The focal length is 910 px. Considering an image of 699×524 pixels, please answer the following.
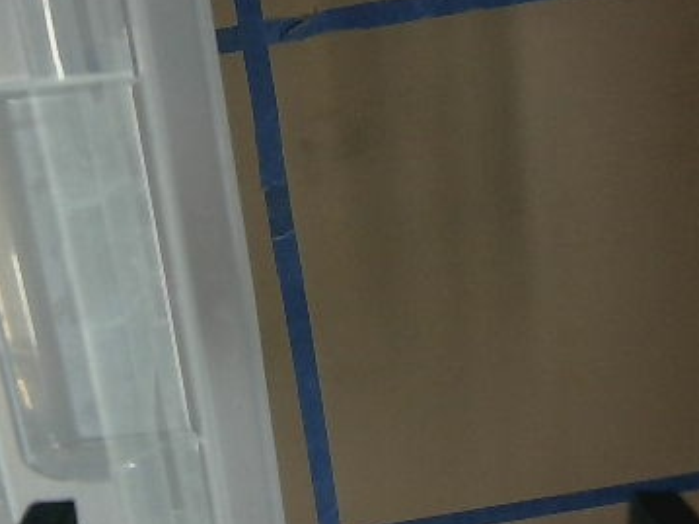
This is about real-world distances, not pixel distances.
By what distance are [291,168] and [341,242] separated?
0.128ft

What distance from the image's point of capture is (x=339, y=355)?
1.312 ft

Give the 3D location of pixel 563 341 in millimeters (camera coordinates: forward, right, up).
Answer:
(411, 94, -35)

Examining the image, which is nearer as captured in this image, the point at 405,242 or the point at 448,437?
the point at 405,242

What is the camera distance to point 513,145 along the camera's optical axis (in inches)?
14.72

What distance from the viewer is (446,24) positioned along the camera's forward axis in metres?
0.351

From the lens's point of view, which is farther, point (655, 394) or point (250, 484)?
point (655, 394)

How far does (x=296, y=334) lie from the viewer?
393mm

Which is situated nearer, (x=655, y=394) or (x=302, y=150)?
(x=302, y=150)

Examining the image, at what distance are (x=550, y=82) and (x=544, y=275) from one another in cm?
8.4

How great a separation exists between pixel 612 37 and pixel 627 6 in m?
0.013

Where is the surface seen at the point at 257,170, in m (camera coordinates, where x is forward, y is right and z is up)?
(0.364, -0.037, 0.037)

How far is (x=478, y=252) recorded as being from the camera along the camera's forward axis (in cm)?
39.0

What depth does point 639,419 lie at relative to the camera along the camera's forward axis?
0.431 meters

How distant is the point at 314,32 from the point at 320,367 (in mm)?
146

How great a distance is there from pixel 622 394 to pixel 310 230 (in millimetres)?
164

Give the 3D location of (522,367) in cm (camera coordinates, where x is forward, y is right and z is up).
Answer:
(41.4, 7.6, -4.6)

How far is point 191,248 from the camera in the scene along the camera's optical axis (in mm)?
186

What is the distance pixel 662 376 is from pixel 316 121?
0.650 feet

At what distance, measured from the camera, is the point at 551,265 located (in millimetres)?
397

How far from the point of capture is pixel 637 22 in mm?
361

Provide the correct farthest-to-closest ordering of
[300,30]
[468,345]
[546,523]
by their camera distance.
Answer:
[546,523], [468,345], [300,30]

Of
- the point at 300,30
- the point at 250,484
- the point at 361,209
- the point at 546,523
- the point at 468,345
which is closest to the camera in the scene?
the point at 250,484
